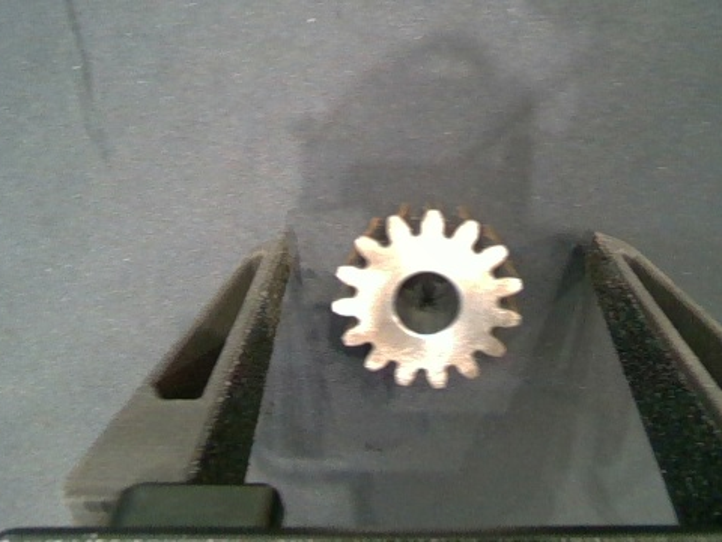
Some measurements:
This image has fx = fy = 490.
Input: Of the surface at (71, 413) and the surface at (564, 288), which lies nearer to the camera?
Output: the surface at (564, 288)
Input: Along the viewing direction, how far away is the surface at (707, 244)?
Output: ~5 in
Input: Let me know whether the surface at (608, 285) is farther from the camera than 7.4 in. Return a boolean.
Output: false
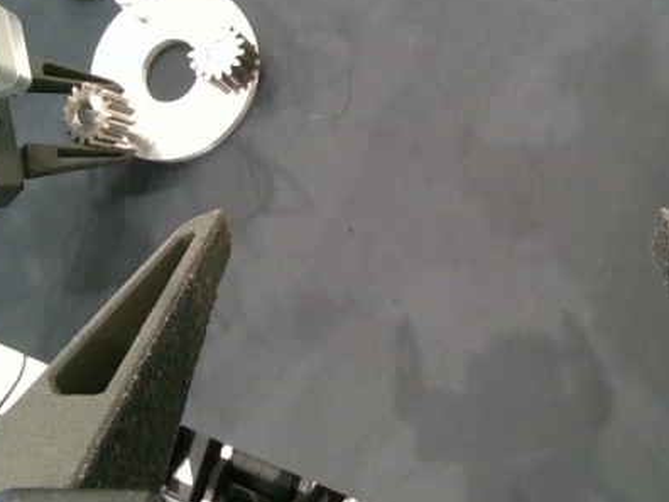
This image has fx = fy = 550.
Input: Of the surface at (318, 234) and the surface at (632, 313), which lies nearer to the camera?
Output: the surface at (632, 313)
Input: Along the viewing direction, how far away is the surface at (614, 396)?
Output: ~12 in
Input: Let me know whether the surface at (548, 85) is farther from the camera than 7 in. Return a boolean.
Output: true
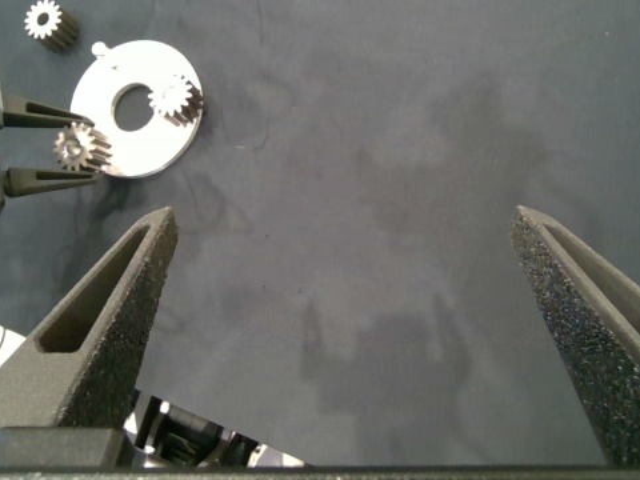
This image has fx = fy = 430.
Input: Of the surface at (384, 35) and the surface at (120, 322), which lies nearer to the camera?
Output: the surface at (120, 322)
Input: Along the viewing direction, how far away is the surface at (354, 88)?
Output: ~15 in
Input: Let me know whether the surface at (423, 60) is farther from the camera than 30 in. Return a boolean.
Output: false
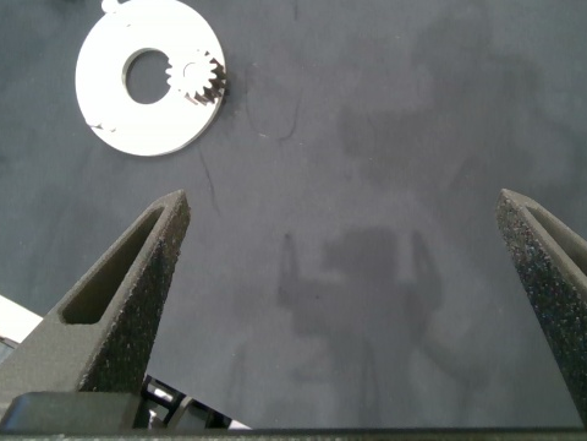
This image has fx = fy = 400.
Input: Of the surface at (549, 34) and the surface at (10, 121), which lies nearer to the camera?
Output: the surface at (549, 34)
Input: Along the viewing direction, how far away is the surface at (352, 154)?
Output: ~13 in
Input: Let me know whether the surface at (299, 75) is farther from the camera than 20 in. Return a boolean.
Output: false
